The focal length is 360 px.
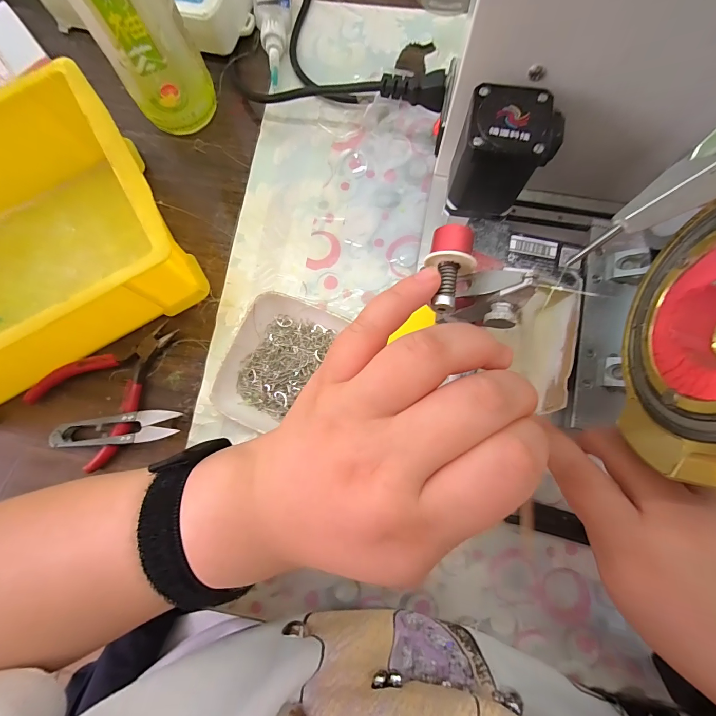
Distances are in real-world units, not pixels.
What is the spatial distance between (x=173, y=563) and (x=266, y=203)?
0.269 metres

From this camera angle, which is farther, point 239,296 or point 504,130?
point 239,296

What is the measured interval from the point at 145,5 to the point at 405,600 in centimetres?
43.1

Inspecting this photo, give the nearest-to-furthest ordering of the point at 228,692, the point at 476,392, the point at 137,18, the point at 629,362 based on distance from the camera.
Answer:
1. the point at 476,392
2. the point at 228,692
3. the point at 629,362
4. the point at 137,18

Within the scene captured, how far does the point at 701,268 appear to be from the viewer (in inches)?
5.53

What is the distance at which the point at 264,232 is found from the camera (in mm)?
300

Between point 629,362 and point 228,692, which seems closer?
point 228,692

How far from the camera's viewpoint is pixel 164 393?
0.925 feet

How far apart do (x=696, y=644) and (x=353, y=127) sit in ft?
1.285

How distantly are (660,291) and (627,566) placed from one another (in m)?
0.125

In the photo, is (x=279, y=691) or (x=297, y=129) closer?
(x=279, y=691)

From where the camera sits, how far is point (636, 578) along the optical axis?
0.530 feet

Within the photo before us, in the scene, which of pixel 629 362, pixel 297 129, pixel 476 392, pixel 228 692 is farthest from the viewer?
pixel 297 129

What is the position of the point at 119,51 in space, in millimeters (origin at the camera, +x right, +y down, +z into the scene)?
(-165, -213, 248)

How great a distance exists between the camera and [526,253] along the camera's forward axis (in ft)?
0.734

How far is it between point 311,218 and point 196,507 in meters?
0.237

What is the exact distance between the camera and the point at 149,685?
5.66 inches

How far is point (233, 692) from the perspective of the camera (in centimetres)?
14.3

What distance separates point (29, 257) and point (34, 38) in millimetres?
225

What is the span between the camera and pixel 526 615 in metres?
0.244

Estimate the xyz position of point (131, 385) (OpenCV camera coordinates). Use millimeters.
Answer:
(-171, 21, 271)

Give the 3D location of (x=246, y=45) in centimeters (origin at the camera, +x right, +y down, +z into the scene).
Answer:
(-10.4, -29.1, 33.3)

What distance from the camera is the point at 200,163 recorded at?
316mm
